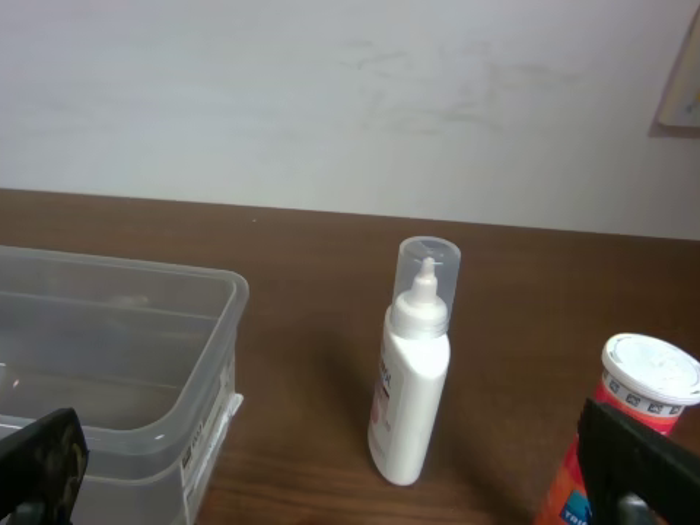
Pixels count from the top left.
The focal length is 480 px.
When shrinking the frame from the left edge only, which survives the crop longest, the white cap at (656, 368) or the white squeeze bottle at (411, 363)?
=> The white cap
If you scanned the image starting at its right edge, which would you reach last, the white cap at (656, 368) or the white squeeze bottle at (411, 363)?
=> The white squeeze bottle
